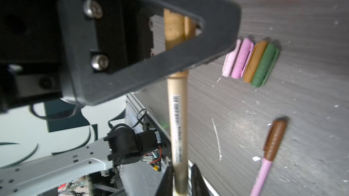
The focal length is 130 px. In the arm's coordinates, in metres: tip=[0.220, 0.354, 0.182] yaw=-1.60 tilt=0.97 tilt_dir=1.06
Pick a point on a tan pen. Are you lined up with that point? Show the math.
Tan pen: at (178, 124)
Where the gripper would land if lowered straight down: (181, 172)
Gap right in the picture ≈ 0.007 m, after correcting for the viewing angle (in raw pixels, the point is left of the landing spot)
Gap up in the picture ≈ 0.035 m
Picture right, in the arm's axes = (cos(yaw), sin(yaw)) = (cos(-1.60), sin(-1.60)) = (-0.029, -1.000)
Picture up, in the arm's axes = (-sin(yaw), cos(yaw)) = (1.000, -0.029)
Move = gap right × picture right + gap up × picture up = 0.007 × (-0.029, -1.000) + 0.035 × (1.000, -0.029) = (0.035, -0.008) m
New position = tip + move = (0.220, 0.354) + (0.035, -0.008) = (0.255, 0.346) m
Length of the move = √(0.035² + (-0.008)²) = 0.036 m
Lined up (within 0.02 m)? 0.036 ≥ 0.02, so no
